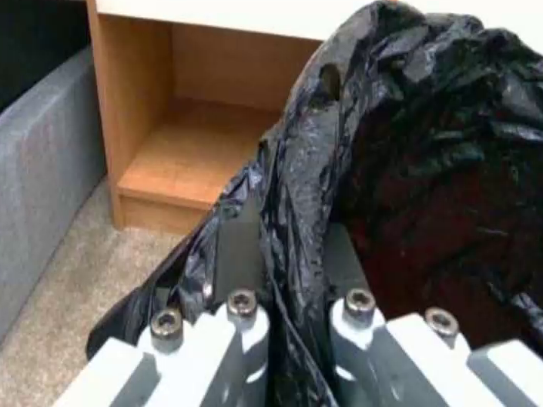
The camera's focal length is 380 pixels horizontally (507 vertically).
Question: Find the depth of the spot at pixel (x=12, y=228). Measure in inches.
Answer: 18.0 in

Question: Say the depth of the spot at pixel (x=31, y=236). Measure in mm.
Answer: 499 mm

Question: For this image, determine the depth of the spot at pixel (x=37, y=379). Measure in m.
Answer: 0.434 m

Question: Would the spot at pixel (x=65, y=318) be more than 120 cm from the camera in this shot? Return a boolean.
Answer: false

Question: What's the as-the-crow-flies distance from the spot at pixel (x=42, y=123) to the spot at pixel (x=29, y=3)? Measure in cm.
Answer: 13.0 cm

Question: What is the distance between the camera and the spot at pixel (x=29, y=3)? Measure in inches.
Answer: 20.0 in

